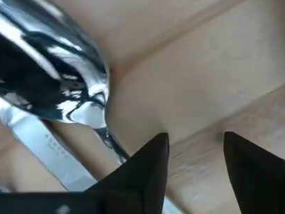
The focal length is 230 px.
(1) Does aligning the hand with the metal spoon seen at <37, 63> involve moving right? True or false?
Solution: False
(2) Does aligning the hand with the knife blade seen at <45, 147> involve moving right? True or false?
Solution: False
